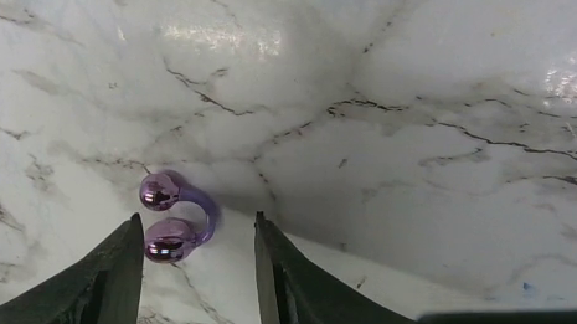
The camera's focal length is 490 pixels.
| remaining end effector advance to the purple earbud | 0.2 inches |
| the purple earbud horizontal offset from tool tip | left: 0.4 inches |
